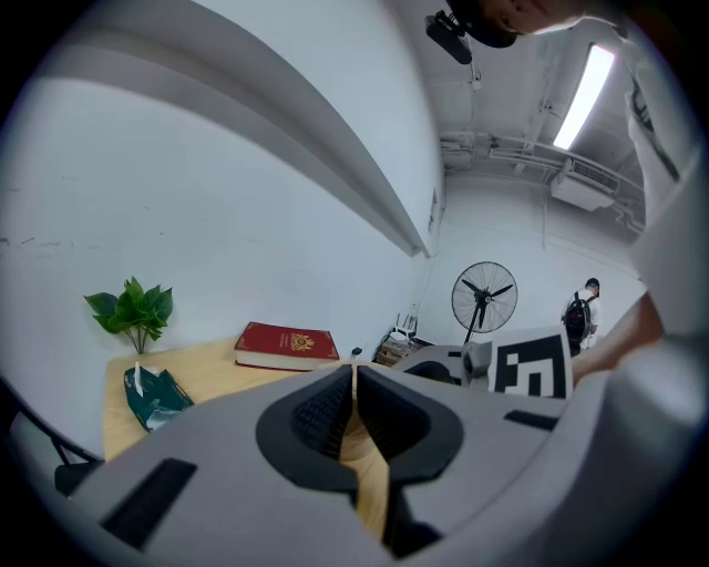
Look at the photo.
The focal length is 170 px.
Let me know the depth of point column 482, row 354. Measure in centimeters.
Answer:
Roughly 11.6 cm.
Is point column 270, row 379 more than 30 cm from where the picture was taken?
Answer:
yes
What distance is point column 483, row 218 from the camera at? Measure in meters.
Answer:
I'd say 2.320 m.
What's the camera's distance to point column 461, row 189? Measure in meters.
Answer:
Looks like 2.470 m.
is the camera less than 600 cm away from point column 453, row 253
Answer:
yes
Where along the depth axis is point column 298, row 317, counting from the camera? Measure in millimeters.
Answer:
It's about 703 mm away.
